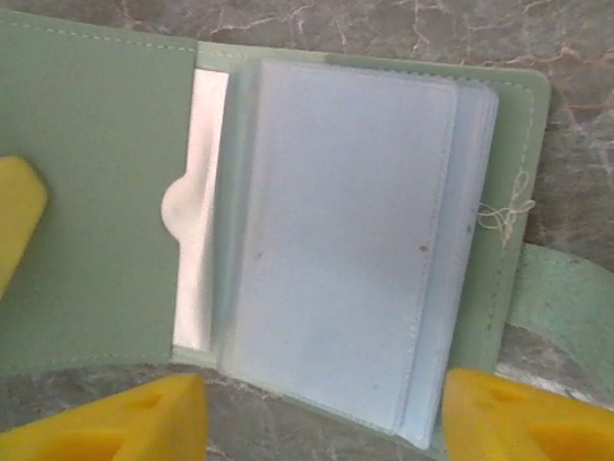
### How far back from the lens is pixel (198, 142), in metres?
around 0.156 m

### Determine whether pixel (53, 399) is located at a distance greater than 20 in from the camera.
no

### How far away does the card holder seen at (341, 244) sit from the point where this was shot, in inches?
around 5.6 in

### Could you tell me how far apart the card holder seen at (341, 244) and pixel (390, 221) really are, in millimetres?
around 15 mm

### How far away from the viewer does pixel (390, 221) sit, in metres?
around 0.135 m

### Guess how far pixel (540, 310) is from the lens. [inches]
around 5.1 in

